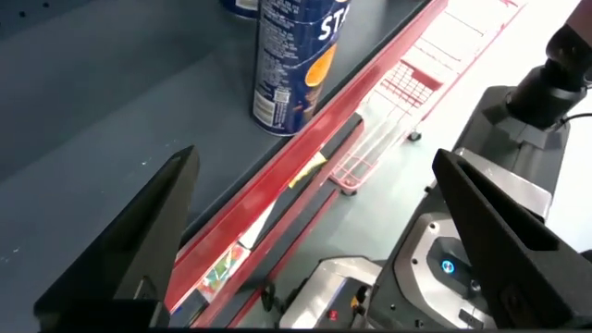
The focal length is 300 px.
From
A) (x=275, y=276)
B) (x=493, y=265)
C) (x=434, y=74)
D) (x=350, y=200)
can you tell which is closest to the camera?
(x=493, y=265)

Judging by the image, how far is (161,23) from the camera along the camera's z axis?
0.360m

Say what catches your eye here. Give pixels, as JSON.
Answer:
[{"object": "red wire cart", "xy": [407, 79]}]

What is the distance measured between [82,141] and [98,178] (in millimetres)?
44

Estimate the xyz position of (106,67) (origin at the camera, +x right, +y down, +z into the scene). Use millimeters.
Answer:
(-196, -110, 317)

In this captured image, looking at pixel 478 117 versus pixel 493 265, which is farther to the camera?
pixel 478 117

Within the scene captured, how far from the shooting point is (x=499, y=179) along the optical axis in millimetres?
439

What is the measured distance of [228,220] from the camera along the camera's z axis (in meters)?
0.267

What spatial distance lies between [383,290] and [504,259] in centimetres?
31.7

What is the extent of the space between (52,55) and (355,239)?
1.226m

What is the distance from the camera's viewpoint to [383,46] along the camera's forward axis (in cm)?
41.5

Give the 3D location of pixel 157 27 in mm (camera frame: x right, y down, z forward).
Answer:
(-160, -171, 357)

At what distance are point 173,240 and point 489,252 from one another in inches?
4.00

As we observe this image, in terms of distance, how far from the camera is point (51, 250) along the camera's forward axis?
226 millimetres

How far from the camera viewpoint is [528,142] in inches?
19.19

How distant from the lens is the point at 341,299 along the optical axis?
0.989 m

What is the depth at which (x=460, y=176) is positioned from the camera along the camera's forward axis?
10.9 centimetres

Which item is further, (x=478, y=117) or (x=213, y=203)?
(x=478, y=117)
